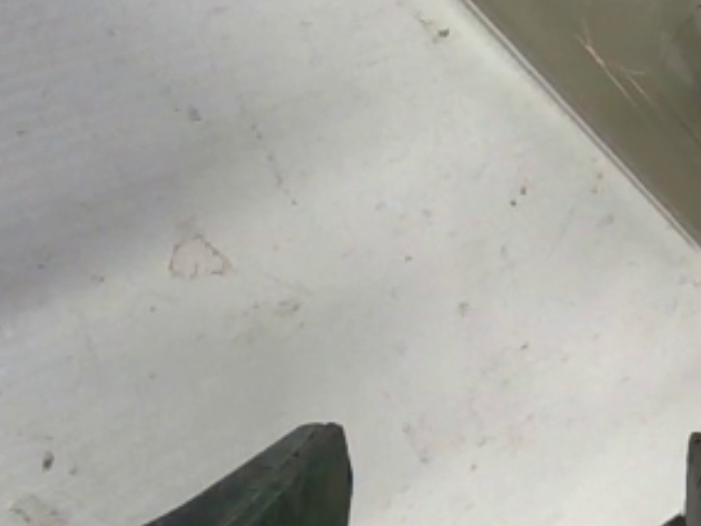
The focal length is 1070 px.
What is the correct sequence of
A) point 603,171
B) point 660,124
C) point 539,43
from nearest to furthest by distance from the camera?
point 539,43, point 660,124, point 603,171

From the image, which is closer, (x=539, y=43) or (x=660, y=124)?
(x=539, y=43)

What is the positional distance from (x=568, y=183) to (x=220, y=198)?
95 mm

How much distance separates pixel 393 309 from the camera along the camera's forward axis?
255 millimetres

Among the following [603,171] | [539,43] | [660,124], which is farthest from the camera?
[603,171]

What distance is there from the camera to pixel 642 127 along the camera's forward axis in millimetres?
257

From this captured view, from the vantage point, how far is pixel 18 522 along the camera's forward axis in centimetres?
22.1

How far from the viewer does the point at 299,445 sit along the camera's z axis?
0.438 feet

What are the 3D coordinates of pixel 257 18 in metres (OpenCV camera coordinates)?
(-0.017, -0.048, 0.220)

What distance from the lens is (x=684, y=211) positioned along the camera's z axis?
0.277 metres

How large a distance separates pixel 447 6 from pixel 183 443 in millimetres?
111

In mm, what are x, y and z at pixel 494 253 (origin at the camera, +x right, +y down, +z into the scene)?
(37, -2, 266)

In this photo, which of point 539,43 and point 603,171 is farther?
point 603,171

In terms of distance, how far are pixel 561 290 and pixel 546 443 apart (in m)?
0.045

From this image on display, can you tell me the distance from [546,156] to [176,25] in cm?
9.9

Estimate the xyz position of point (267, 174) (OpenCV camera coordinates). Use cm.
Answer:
(-1.6, -1.8, 23.0)

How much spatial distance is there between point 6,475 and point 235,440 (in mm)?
47

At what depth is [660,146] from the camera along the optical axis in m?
0.262

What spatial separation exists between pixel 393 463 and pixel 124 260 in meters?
0.087

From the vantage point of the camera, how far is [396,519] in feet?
0.891

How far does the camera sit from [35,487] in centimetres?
22.1

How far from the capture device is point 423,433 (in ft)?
0.882
